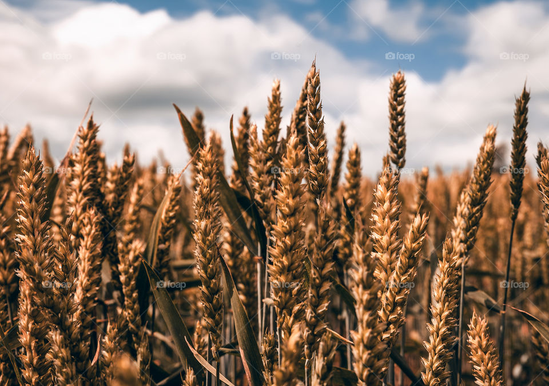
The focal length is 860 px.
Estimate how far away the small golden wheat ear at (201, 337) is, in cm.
48.8
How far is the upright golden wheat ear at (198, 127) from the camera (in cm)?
74.1
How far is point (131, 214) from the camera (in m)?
0.570
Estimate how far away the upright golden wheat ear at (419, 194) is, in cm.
66.0
